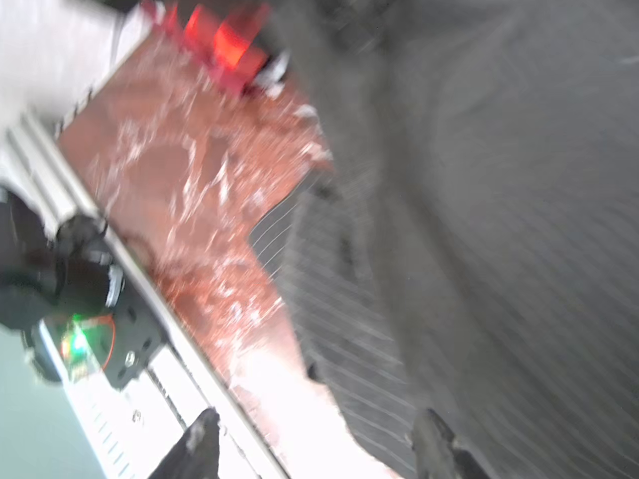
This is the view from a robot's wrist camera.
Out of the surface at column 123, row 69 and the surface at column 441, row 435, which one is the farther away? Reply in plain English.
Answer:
The surface at column 123, row 69, it's more distant.
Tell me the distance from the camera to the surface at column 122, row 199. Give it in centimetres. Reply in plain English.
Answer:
39.4 cm.
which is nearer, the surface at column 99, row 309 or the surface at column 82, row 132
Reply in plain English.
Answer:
The surface at column 99, row 309, I think.
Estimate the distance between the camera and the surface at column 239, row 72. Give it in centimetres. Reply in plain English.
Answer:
It's about 33.8 cm away.
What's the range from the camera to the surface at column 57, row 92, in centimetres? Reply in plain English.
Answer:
The depth is 49.9 cm.
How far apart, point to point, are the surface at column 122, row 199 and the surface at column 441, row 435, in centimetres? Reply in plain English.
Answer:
It's about 41.7 cm.
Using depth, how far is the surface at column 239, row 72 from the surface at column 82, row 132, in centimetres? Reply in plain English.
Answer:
Best guess: 25.7 cm.
